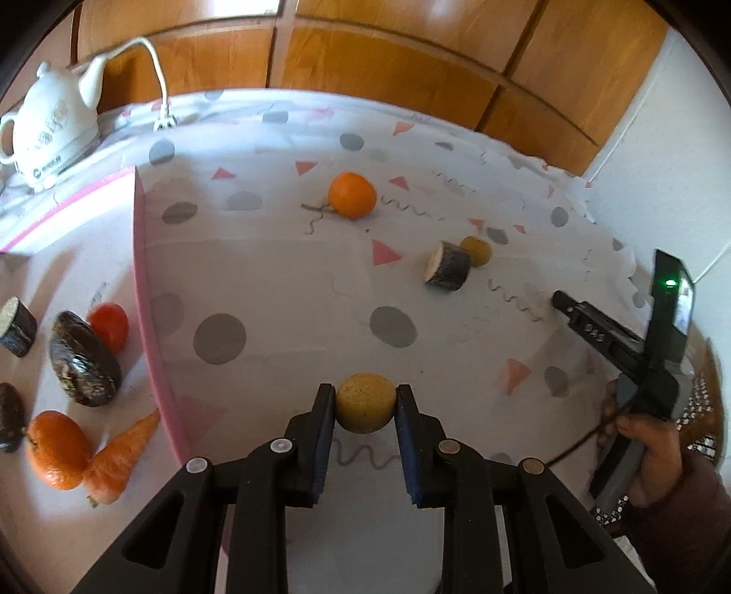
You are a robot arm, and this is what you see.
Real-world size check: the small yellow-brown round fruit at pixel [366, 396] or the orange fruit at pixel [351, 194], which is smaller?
small yellow-brown round fruit
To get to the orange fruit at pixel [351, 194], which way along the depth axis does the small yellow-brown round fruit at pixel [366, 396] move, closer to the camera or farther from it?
farther
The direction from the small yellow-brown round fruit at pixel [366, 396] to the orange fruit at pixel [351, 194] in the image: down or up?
up
